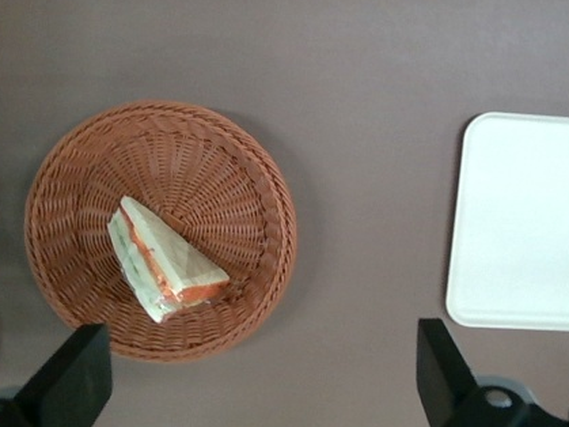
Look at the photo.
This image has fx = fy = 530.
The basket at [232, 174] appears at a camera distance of 605 millimetres.
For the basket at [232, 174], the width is 292 millimetres.
